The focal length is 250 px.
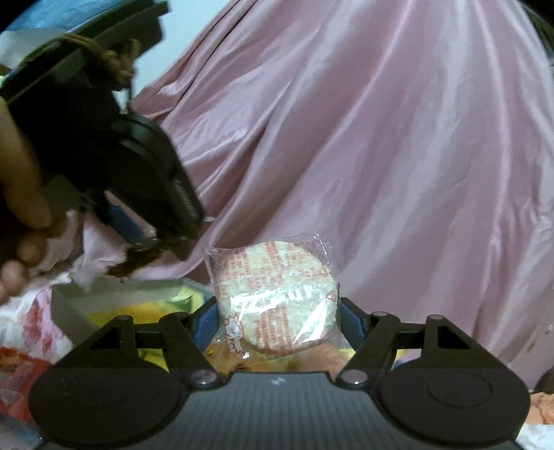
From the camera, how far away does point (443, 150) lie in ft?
1.24

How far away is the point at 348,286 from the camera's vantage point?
0.43 metres

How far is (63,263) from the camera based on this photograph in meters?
0.32

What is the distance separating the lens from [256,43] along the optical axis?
1.535ft

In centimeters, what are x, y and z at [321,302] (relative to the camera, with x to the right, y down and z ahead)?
(2.1, 3.2, 12.6)

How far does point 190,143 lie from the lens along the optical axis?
0.45 meters

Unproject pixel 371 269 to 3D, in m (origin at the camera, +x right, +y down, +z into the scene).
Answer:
(0.157, 0.052, 0.417)

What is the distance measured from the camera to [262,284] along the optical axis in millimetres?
129

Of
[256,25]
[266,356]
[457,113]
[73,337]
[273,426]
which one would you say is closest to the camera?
[273,426]

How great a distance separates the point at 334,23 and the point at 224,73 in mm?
276

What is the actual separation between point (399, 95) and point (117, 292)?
0.62m

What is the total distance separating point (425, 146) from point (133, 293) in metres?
0.52

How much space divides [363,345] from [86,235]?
1.382 feet

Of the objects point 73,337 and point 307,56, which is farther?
point 307,56

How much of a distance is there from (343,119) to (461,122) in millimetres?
260

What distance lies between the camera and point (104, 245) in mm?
342

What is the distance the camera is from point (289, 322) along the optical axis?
4.71 inches

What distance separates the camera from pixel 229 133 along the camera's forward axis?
45.9 cm

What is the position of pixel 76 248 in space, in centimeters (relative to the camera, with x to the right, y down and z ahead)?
(-34.6, 1.5, 33.3)

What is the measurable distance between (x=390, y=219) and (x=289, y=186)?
20.7 centimetres

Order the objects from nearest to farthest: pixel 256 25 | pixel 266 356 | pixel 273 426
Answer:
1. pixel 273 426
2. pixel 266 356
3. pixel 256 25

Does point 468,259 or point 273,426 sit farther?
point 468,259

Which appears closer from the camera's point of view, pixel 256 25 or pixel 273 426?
pixel 273 426
